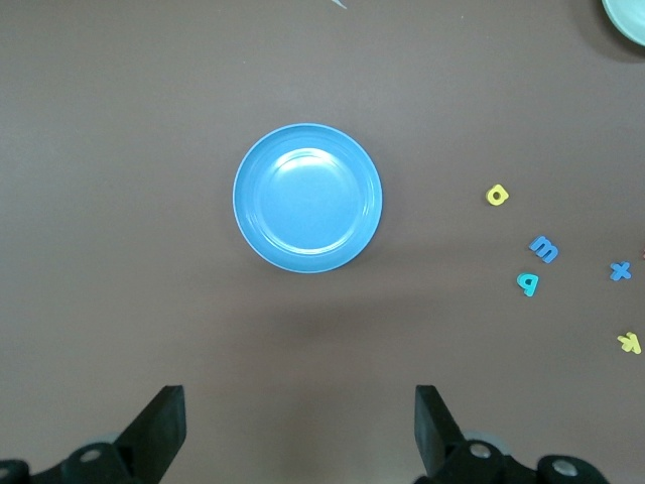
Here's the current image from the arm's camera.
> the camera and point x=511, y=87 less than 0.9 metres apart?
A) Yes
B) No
A) Yes
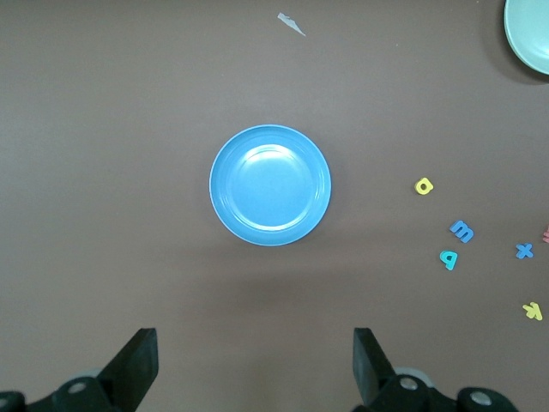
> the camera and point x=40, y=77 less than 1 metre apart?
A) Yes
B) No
A) Yes
